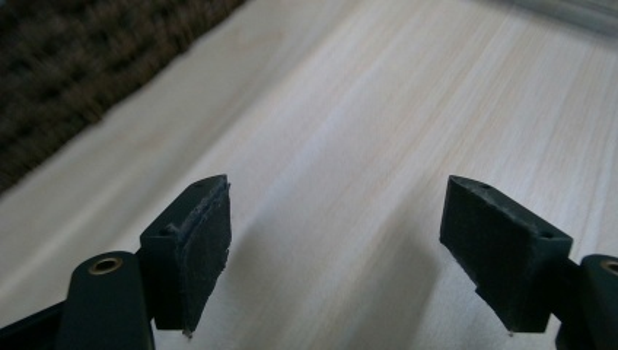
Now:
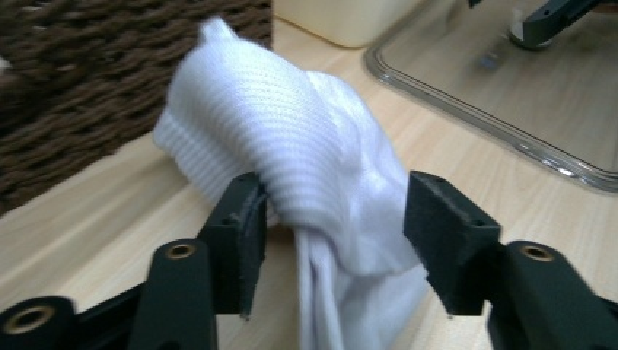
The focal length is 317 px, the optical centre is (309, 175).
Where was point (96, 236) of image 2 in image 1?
[95, 240]
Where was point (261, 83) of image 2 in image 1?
out of view
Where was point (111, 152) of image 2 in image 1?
[96, 122]
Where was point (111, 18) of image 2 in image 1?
out of view
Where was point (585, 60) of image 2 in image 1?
out of view
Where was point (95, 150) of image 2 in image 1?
[73, 123]
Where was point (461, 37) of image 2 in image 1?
out of view
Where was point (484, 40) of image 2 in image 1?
out of view
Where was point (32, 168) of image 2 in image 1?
out of view
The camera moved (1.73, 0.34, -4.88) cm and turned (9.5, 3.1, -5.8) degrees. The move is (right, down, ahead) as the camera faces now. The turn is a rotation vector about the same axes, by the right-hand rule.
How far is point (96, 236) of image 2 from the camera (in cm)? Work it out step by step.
Same point in image 1: (95, 240)
Lens distortion: small
With the camera's turn undone = (95, 240) rotated by (-9.5, -3.1, 5.8) degrees = (50, 276)
Disparity in x = 50 - 96 = -46 px
Pixels from centre = 50 - 309 = -259 px
Depth = (focal length * move right - pixels from centre * move ahead) / disparity = (317 * 1.73 - (-259) * (-4.88)) / (-46) = (548.41 - 1263.92) / (-46) = -715.51 / (-46) = 15.6 cm
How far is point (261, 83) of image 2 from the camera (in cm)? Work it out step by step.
Same point in image 1: out of view, so can't triangulate
Depth by eye: about 10.5 cm
